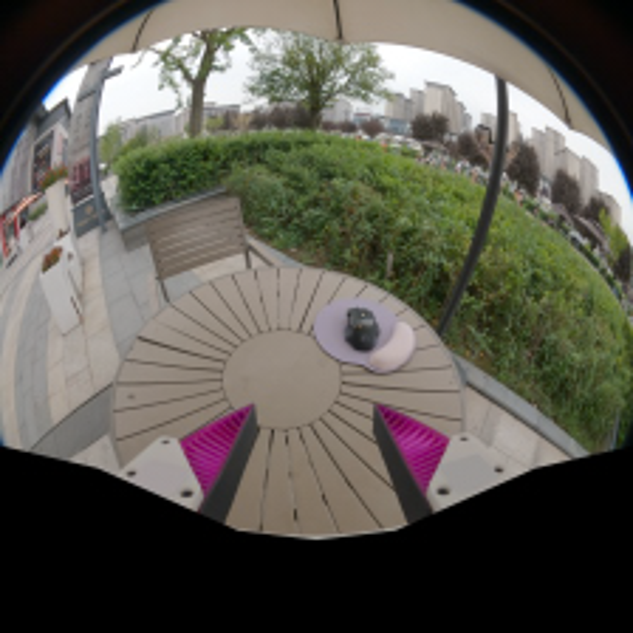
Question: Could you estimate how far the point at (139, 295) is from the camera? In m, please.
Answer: I'd estimate 1.787 m.

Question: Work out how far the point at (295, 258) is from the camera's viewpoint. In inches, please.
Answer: I'd say 91.2 in.

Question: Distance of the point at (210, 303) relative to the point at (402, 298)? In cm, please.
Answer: ~152.0 cm

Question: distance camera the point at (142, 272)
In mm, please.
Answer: I'd estimate 2036 mm.

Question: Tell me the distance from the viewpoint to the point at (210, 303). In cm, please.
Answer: Around 64.0 cm.

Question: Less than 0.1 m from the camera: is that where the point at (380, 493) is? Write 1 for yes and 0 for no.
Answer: 0

